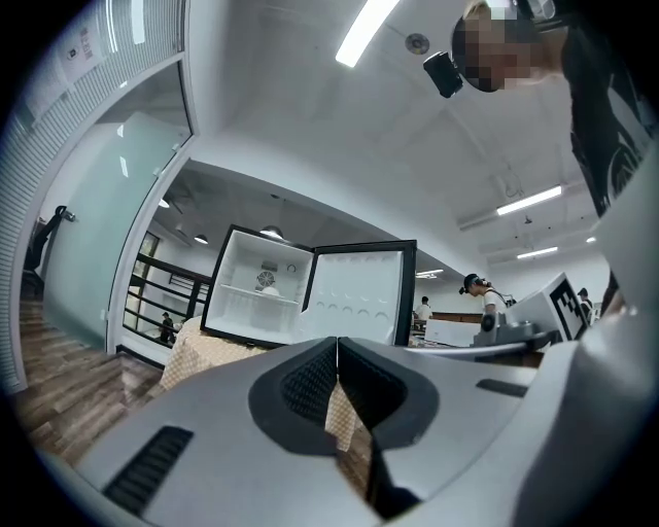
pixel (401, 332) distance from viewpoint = 38.4 cm
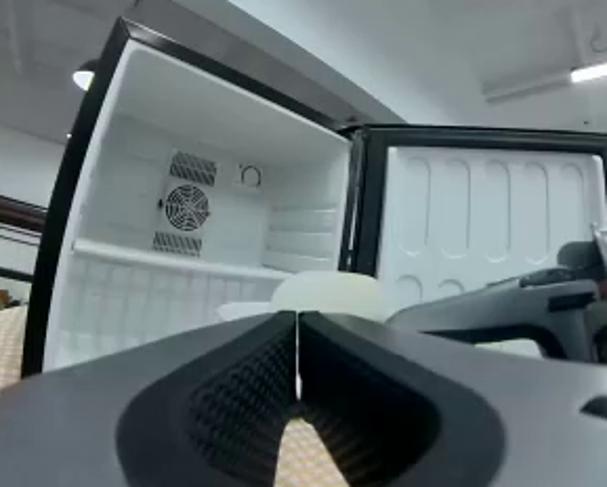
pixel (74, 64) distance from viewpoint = 275.4 cm
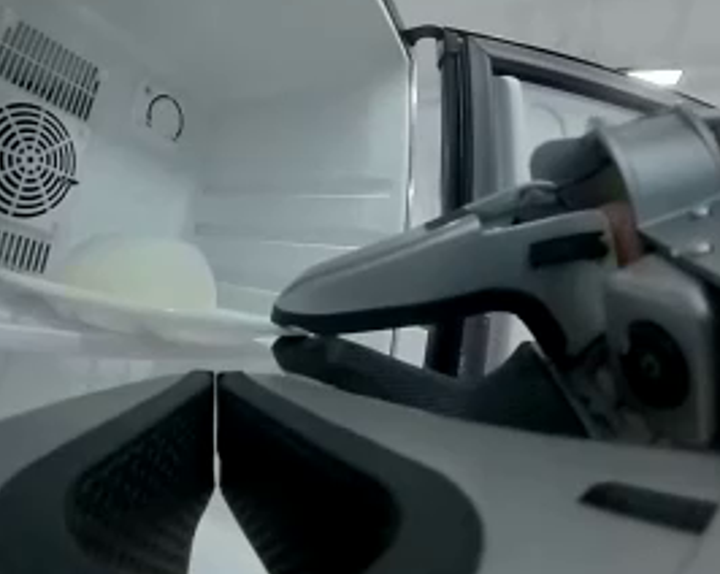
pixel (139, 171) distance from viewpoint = 29.7 cm
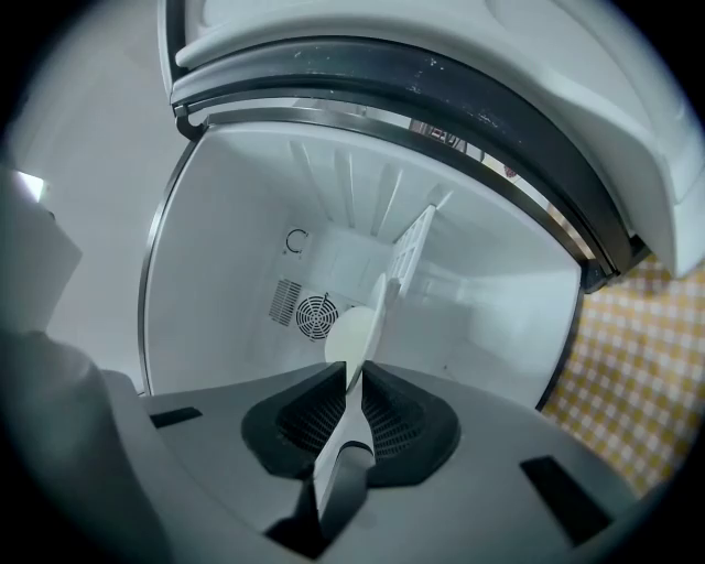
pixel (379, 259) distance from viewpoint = 29.5 cm
